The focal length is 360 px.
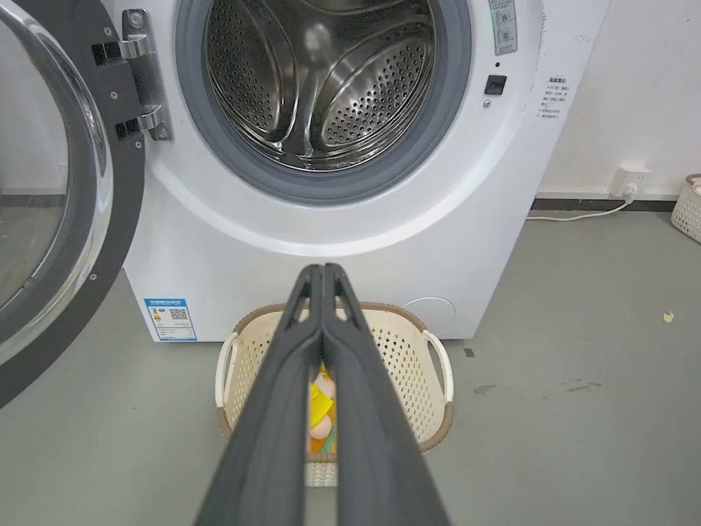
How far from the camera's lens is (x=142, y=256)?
1.701 ft

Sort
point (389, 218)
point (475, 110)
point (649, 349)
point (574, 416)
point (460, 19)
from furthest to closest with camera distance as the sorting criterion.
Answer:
1. point (649, 349)
2. point (574, 416)
3. point (389, 218)
4. point (475, 110)
5. point (460, 19)

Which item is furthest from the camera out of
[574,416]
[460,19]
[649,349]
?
[649,349]

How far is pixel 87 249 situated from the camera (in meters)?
0.289

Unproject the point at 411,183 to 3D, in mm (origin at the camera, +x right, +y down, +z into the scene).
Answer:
(84, -112, 502)

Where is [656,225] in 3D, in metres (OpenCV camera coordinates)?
(0.980, -0.121, 1.158)

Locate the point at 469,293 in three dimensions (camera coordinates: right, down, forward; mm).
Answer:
(203, 53, 624)

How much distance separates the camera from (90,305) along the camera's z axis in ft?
1.243

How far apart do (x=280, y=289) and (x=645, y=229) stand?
46.80 inches

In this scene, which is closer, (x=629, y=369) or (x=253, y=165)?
(x=253, y=165)

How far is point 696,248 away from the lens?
1.066m

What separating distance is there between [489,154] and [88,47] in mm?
464

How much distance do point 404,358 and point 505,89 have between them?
0.419m

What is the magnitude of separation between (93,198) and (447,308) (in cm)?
54.6

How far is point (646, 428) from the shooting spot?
24.28 inches

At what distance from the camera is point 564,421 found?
62.1 centimetres

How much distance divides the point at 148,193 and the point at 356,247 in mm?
301

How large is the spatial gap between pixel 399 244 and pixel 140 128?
37.2 centimetres

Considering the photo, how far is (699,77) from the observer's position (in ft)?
3.120

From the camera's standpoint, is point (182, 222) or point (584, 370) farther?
point (584, 370)

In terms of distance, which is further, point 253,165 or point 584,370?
point 584,370

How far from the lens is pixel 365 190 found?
0.503m

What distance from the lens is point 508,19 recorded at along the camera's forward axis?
0.385m
